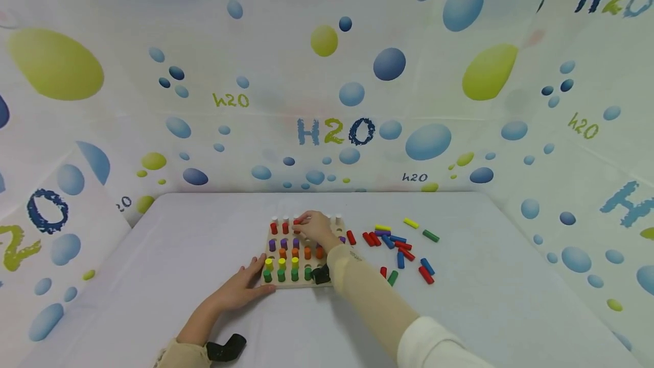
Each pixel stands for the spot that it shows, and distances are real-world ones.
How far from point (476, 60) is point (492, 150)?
0.32 m

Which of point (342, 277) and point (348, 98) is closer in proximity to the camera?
point (342, 277)

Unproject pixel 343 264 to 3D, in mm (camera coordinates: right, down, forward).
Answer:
(16, 142, 387)

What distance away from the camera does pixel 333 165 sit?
0.72m

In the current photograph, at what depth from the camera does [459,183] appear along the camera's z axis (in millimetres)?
793

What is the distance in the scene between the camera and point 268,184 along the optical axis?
2.461ft

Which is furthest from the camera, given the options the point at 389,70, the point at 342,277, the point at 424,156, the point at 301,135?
the point at 424,156

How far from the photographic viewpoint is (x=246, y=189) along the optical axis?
0.75 m

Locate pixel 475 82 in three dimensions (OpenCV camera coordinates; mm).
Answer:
(320, -254, 555)

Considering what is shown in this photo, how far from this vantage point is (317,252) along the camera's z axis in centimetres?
55.1

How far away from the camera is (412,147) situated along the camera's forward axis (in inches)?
26.88

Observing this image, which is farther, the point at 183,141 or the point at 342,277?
the point at 183,141

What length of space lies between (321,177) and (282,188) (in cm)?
12.9

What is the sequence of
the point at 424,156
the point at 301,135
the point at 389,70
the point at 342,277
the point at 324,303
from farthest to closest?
the point at 424,156 > the point at 301,135 > the point at 389,70 > the point at 324,303 > the point at 342,277

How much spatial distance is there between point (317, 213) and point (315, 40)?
390 millimetres

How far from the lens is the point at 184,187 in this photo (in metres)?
0.72

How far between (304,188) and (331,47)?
437 millimetres

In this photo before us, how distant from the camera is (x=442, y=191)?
2.642 ft

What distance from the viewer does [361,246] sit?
23.32 inches

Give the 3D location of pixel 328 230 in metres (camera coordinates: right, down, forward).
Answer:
(-0.012, 0.109, 0.514)

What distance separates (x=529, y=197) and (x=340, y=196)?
20.32 inches

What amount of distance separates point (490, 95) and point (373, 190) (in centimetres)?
41.1

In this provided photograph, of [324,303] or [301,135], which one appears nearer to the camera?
[324,303]
